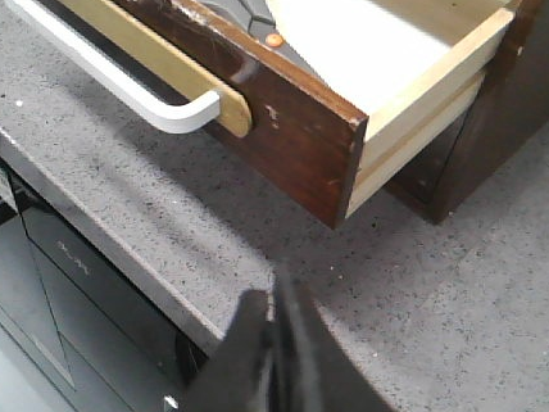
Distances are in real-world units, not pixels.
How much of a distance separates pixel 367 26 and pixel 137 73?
0.500 ft

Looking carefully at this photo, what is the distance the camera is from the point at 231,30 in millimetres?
287

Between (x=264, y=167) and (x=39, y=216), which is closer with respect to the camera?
(x=264, y=167)

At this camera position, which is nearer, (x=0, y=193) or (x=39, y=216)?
(x=39, y=216)

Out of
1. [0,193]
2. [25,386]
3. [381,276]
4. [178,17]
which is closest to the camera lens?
[178,17]

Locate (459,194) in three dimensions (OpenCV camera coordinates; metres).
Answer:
(0.132, -0.009, 0.454)

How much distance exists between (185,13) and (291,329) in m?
0.231

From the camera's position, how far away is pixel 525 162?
1.684 ft

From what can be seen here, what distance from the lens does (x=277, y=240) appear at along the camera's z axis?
44.3 cm

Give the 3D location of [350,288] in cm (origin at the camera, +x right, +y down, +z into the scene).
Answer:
(5.1, 5.4, 42.6)

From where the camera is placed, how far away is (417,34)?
40.6cm

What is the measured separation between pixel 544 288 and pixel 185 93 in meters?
0.280

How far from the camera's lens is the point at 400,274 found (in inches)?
17.14

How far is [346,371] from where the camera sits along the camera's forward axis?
85 millimetres

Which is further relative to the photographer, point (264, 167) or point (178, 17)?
point (264, 167)

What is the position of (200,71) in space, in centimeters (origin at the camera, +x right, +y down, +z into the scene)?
(-3.7, -6.7, 31.0)

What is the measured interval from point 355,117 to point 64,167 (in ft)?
0.932

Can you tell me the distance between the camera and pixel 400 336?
0.407 metres

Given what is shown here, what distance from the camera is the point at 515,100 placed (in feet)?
1.311

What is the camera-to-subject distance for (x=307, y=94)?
0.872ft

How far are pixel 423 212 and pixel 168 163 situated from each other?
0.194 m

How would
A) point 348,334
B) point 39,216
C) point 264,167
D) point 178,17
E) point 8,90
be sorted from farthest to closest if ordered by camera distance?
point 39,216
point 8,90
point 348,334
point 264,167
point 178,17

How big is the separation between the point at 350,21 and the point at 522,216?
0.651 feet
